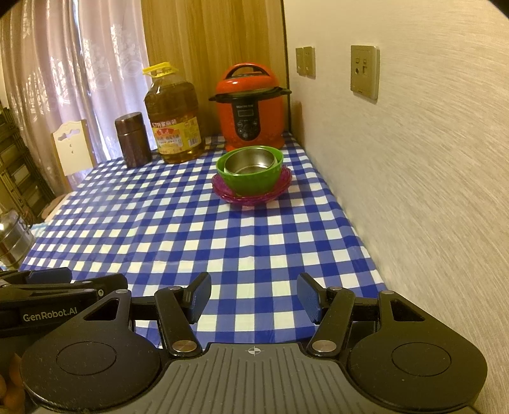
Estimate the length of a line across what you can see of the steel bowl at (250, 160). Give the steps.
Physical size ≈ 11.6 cm
Opposite edges: (225, 162), (275, 158)
Apparent size = √((275 - 225)² + (162 - 158)²) = 50 px
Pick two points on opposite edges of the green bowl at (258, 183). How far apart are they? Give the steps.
Physical size ≈ 12.8 cm
Opposite edges: (219, 174), (281, 168)
Apparent size = √((281 - 219)² + (174 - 168)²) = 62 px
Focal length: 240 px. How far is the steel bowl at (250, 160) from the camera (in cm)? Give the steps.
Depth = focal length × physical size / apparent size = 240 × 11.6 / 50 = 55.7 cm
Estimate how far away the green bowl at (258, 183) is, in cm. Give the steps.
Depth = focal length × physical size / apparent size = 240 × 12.8 / 62 = 49.5 cm
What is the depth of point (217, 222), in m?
0.50
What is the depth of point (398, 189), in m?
0.28
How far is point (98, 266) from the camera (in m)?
0.43
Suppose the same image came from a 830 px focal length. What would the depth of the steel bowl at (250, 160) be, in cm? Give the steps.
Depth = focal length × physical size / apparent size = 830 × 11.6 / 50 = 192.6 cm
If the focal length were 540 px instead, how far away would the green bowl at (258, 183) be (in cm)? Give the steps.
Depth = focal length × physical size / apparent size = 540 × 12.8 / 62 = 111.5 cm
